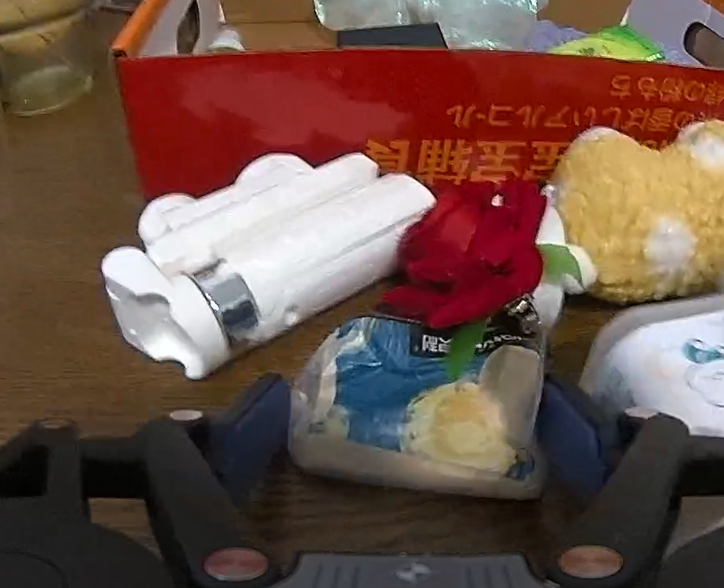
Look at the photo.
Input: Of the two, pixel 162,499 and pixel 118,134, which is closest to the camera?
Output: Pixel 162,499
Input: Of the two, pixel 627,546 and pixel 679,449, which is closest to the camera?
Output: Pixel 627,546
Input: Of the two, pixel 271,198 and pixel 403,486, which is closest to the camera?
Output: Pixel 403,486
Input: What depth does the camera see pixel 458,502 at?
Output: Roughly 15.2 cm
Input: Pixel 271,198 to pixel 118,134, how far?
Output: Roughly 13.8 cm
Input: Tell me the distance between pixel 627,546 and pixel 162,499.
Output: Roughly 6.0 cm
